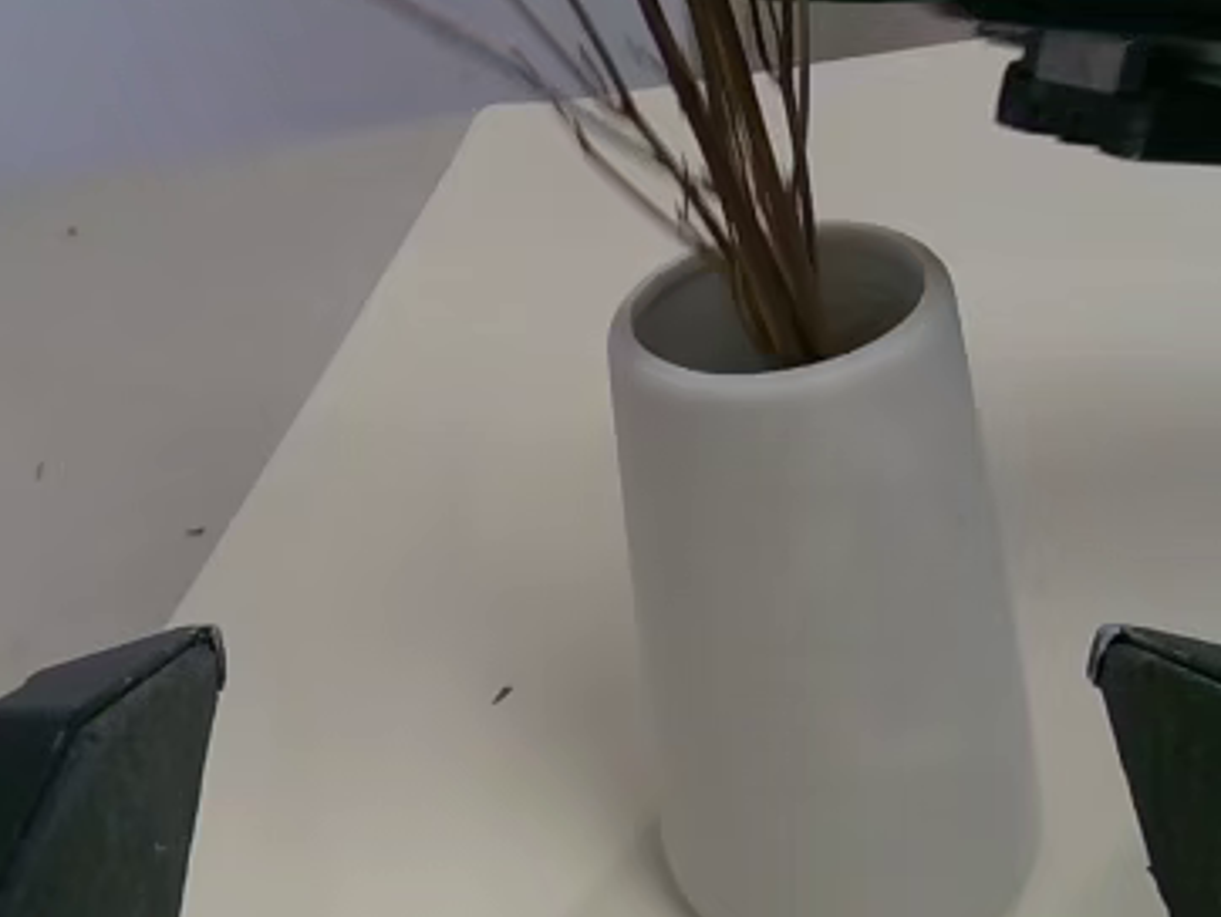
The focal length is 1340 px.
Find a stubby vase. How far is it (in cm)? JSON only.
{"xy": [821, 608], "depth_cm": 21.9}
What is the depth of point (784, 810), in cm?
24.6
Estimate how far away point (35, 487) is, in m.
0.511
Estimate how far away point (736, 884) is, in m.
0.264
